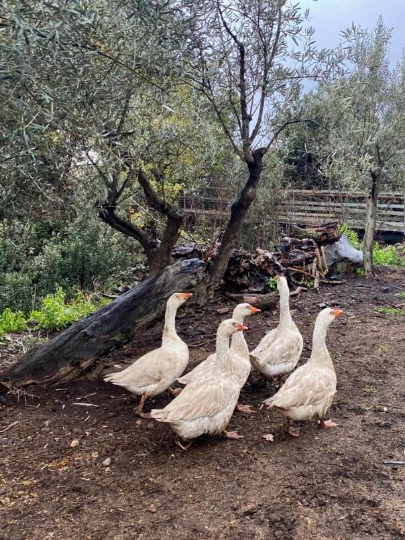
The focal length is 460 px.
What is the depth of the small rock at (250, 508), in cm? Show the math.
Opposite edges: (241, 508), (257, 508)
True size ≈ 10.6 cm
Size in the image = 257 - 241 = 16 px
Depth = focal length · true size / size in the image = 460 · 10.6 / 16 = 304.8 cm
